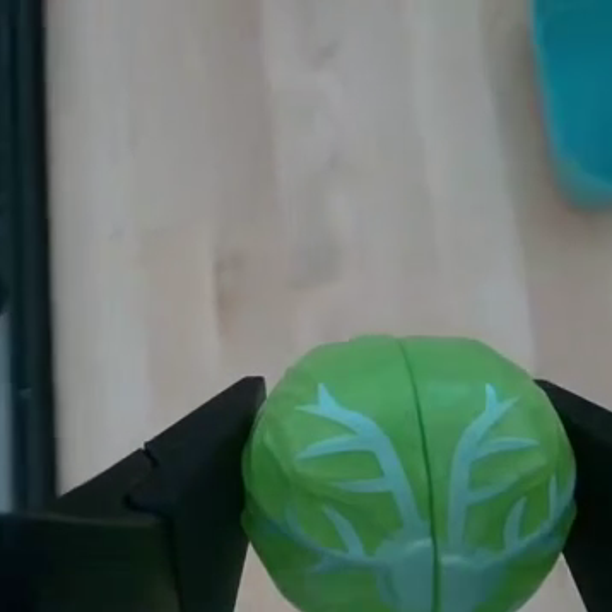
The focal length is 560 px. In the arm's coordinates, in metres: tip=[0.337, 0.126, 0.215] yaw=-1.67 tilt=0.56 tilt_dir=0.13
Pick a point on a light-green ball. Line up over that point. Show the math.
Light-green ball: at (411, 470)
Going straight down, the gripper lands at: (404, 409)
Error right in the picture ≈ 0.003 m
Error up in the picture ≈ -0.009 m
Picture right, in the arm's axes = (cos(yaw), sin(yaw)) = (cos(-1.67), sin(-1.67)) = (-0.099, -0.995)
Picture up, in the arm's axes = (-sin(yaw), cos(yaw)) = (0.995, -0.099)
Move = error right · picture right + error up · picture up = 0.003 · (-0.099, -0.995) + (-0.009) · (0.995, -0.099) = (-0.009, -0.002) m
New position = tip + move = (0.337, 0.126) + (-0.009, -0.002) = (0.328, 0.124) m
Distance to move = √((-0.009)² + (-0.002)²) = 0.009 m
Lined up already (within 0.02 m)? 0.009 < 0.02, so yes
